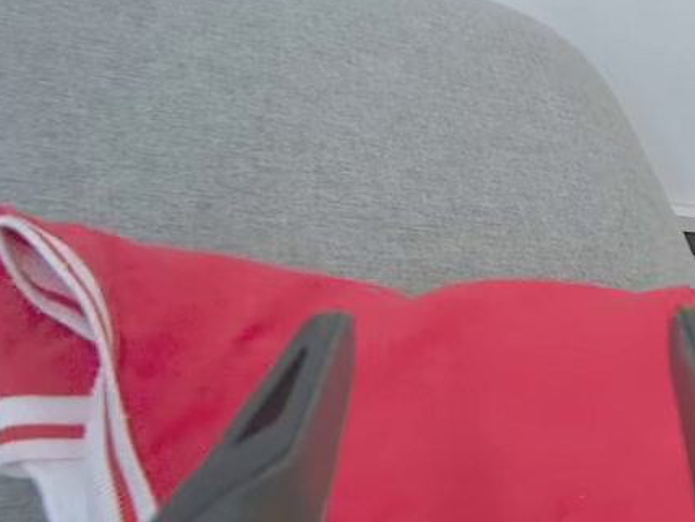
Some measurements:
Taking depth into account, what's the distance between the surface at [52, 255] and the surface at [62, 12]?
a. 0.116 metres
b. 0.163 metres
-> b. 0.163 metres
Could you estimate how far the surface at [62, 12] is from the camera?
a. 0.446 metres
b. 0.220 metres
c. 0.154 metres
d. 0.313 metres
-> d. 0.313 metres
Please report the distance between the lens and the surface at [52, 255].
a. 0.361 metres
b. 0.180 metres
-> b. 0.180 metres
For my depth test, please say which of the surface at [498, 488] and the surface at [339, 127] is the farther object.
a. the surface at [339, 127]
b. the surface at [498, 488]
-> a. the surface at [339, 127]
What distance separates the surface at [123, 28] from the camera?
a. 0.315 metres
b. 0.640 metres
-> a. 0.315 metres
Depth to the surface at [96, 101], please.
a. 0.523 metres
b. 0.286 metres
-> b. 0.286 metres
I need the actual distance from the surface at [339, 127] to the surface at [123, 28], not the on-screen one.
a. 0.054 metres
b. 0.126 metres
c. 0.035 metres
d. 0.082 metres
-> d. 0.082 metres
